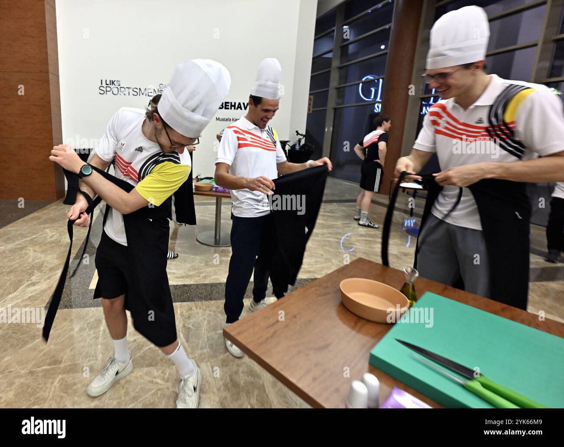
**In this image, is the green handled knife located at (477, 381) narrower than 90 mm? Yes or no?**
Yes.

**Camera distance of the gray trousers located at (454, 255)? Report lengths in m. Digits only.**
1.458

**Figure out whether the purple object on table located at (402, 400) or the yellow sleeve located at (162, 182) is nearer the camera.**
purple object on table

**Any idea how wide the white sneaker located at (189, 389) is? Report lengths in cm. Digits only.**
9.1

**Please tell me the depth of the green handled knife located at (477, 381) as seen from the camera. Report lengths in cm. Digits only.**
76.1

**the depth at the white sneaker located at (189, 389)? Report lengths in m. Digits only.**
1.534

